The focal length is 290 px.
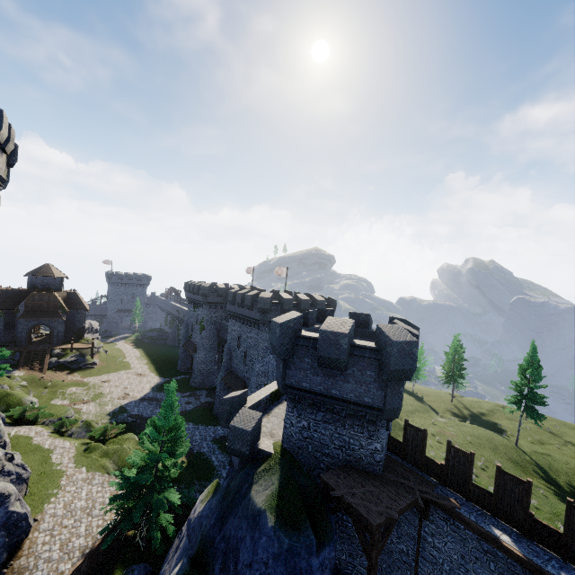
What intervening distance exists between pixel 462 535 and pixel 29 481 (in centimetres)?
2835

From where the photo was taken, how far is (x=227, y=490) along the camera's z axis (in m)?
14.9

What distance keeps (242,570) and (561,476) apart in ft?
151

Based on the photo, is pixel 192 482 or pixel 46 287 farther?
pixel 46 287

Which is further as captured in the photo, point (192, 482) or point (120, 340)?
point (120, 340)

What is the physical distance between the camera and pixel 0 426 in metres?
22.5

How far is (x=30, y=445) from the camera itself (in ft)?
83.5

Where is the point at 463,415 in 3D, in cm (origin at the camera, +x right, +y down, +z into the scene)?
(3305, 2409, 5409)

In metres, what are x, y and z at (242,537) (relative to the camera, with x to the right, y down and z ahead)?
(-1.97, 10.87, 12.49)

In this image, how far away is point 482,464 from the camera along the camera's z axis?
34.1 metres

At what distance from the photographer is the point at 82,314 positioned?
2148 inches

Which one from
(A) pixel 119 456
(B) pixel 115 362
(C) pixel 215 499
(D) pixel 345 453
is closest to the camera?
(D) pixel 345 453

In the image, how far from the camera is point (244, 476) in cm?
1461

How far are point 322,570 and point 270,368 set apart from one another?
72.1 ft

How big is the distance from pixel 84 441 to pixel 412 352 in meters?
31.5

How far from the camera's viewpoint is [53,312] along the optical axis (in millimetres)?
49625

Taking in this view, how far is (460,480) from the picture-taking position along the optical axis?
12.3m

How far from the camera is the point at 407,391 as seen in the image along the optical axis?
57062mm

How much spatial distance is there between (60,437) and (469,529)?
34.1 m

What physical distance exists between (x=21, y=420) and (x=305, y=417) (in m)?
33.2

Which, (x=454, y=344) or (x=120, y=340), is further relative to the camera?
(x=120, y=340)

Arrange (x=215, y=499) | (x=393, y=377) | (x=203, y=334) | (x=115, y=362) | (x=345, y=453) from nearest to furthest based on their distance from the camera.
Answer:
(x=393, y=377)
(x=345, y=453)
(x=215, y=499)
(x=203, y=334)
(x=115, y=362)

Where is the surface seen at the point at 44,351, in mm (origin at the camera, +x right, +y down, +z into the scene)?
(-40417, 10683, 47812)
